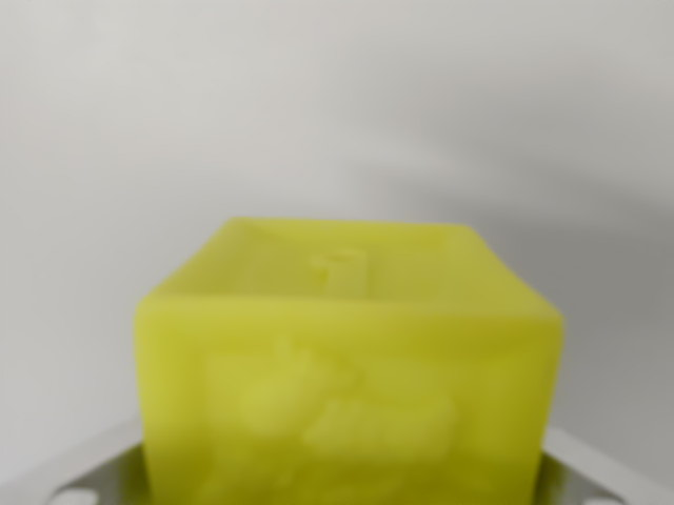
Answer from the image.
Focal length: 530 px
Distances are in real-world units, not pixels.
| distance from pixel (646, 33) to pixel (560, 101) | 0.043 metres |
| sensor-to-pixel (257, 19) distance | 0.223 metres |
| camera depth of pixel (560, 101) | 0.232 metres |
| camera depth of pixel (646, 33) | 0.225 metres |
| pixel (63, 263) z distance from camera | 0.253 metres |
| pixel (16, 158) depth estimate | 0.239 metres |
| sensor-to-pixel (490, 178) distance | 0.241 metres |
